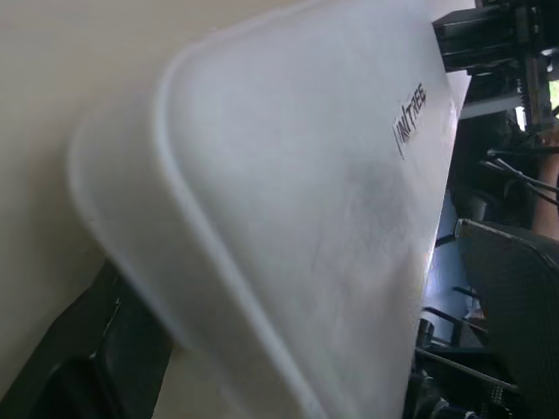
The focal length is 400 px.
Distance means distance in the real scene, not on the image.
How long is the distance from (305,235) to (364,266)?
0.022 metres

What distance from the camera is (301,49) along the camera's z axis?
0.274 feet

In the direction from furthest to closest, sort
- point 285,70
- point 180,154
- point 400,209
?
point 400,209
point 285,70
point 180,154

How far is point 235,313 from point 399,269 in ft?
0.178

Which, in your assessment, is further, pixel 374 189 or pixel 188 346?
pixel 374 189

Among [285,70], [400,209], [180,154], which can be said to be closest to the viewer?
[180,154]

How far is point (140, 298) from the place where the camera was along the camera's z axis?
0.068 meters

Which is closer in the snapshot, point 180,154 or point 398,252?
point 180,154

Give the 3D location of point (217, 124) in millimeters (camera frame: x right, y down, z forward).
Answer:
(-10, -13, 61)

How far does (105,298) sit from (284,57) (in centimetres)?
5.6

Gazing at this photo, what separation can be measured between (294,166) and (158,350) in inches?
1.69

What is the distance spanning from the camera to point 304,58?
3.30 inches

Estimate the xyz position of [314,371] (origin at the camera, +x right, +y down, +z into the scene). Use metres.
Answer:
(0.006, 0.027, 0.066)

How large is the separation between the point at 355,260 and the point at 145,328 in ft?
0.146

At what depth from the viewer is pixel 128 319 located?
0.065 meters

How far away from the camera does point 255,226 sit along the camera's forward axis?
2.45 inches

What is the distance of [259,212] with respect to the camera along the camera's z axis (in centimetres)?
6.3

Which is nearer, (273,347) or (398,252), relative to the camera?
(273,347)

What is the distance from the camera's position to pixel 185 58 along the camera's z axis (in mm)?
63

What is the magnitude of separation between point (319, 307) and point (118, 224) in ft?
0.123

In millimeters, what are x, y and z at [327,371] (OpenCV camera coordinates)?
(8, 28, 69)

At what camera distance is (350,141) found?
0.092 m

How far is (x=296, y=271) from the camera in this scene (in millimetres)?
68
